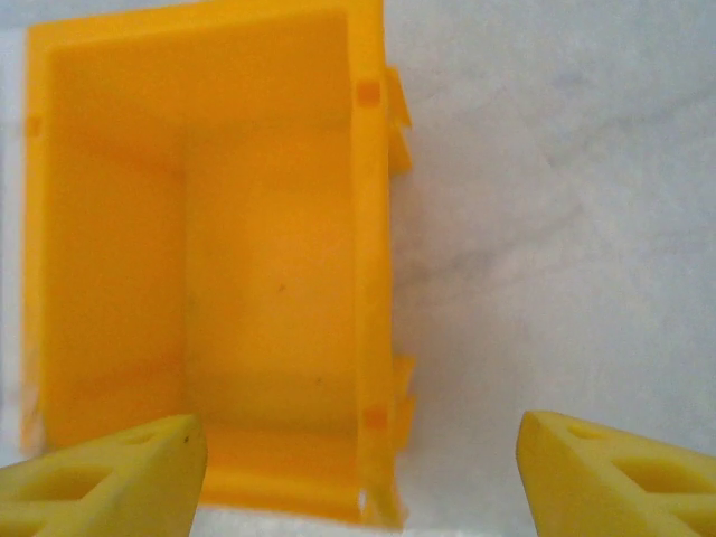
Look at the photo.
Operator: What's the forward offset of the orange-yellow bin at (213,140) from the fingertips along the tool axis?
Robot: around 0.147 metres
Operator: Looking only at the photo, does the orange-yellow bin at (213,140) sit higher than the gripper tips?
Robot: yes
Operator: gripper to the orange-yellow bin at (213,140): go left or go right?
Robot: left
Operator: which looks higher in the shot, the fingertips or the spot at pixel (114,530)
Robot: the fingertips
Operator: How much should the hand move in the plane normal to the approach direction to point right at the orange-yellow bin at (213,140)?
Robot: left by 0.069 metres, up by 0.036 metres
